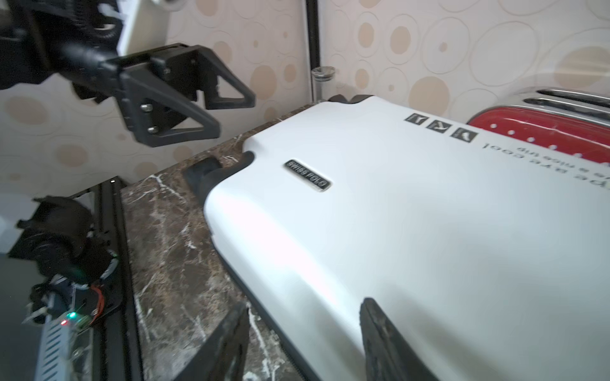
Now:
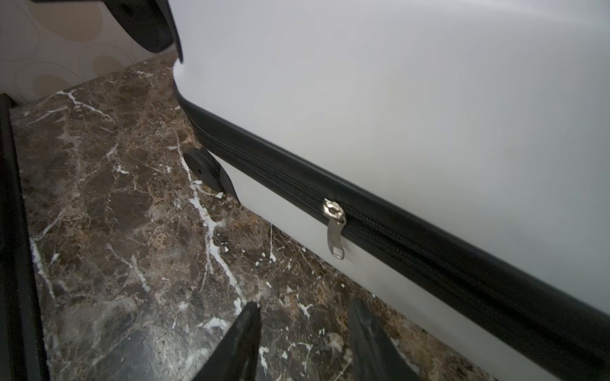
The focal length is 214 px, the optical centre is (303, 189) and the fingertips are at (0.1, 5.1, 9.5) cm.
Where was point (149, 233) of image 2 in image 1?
[208, 299]
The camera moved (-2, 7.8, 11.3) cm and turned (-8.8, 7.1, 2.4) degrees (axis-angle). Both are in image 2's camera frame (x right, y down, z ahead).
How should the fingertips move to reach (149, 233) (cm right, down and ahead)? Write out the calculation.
In image 1: (208, 299)
Lens distortion: small
Without the rotation = (208, 299) rotated by (8.8, -7.1, -2.4) degrees = (186, 270)
Parallax in x = 186 - 149 = 37 px
Pixels from centre = 186 - 303 = -117 px
Depth = (focal length * move right - pixels from centre * move ahead) / parallax = (214 * (-2) - (-117) * 11.3) / 37 = (-428 - (-1322.1)) / 37 = 894.1 / 37 = 24.2 cm
Right of the camera ~ -17.5 cm
Down from the camera ~ 4.7 cm
From the fingertips = (right, down, depth) - fingertips = (-17.5, 4.7, 24.2) - (0.1, 5.1, 9.5) = (-17.6, -0.4, 14.7) cm
Between the fingers? no
